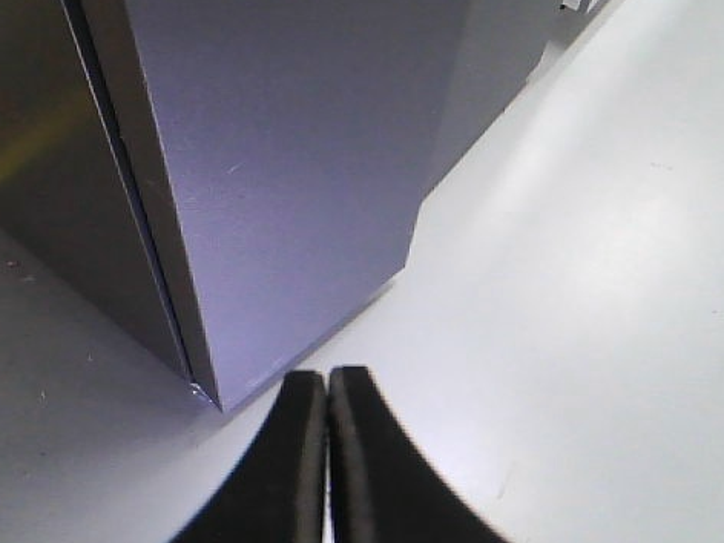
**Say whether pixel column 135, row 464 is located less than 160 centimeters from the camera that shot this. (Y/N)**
Y.

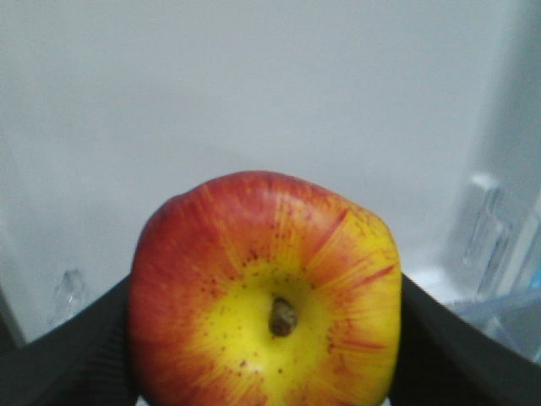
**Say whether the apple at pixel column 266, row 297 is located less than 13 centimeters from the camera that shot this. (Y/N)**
Y.

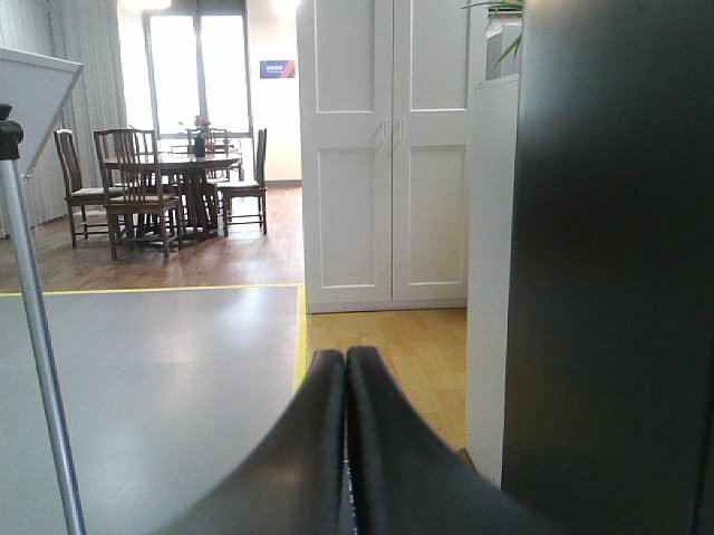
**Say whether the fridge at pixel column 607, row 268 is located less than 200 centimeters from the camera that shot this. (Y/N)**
Y.

